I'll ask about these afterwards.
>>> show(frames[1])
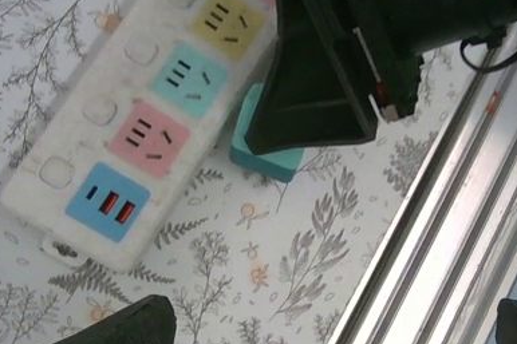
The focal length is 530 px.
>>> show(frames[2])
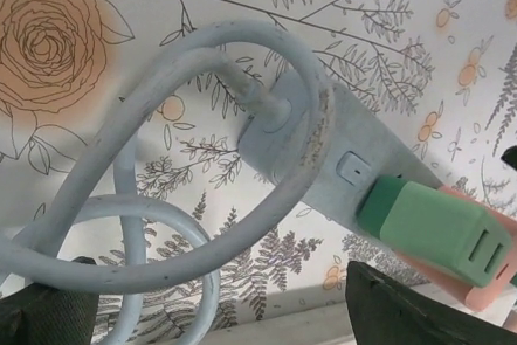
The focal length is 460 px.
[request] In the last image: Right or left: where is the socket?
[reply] right
